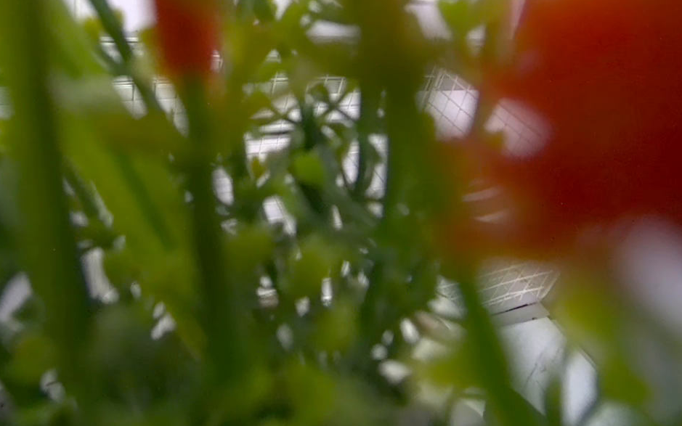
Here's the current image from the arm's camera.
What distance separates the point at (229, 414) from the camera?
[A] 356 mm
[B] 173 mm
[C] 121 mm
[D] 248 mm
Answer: C
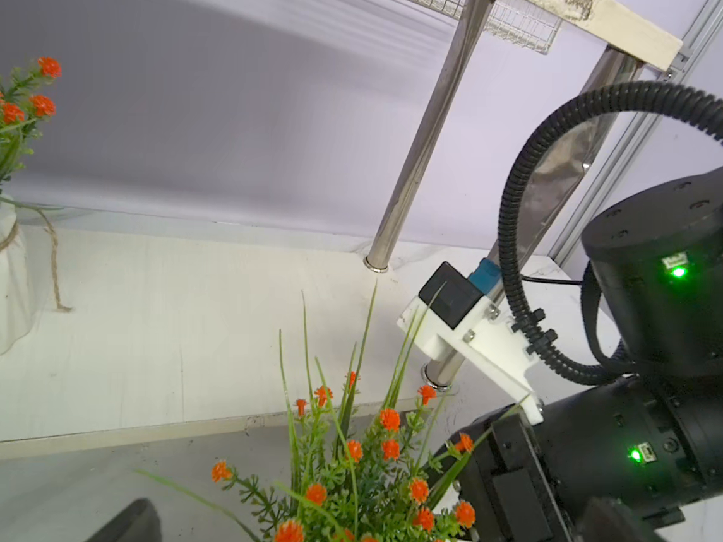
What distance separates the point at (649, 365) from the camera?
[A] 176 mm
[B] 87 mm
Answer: A
